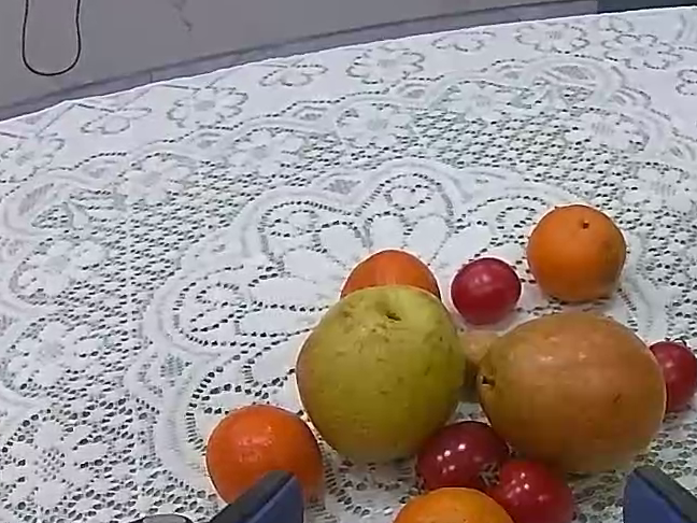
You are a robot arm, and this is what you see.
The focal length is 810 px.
Operator: Of the two upright gridlines in a rule-of-thirds overlay, which one, right or left, is more distant from the reddish pear at (x=574, y=392)?
Robot: Left.
Operator: In a mirror-image copy of the picture, is the green pear at (x=381, y=373) farther left than the reddish pear at (x=574, y=392)?
Robot: No.
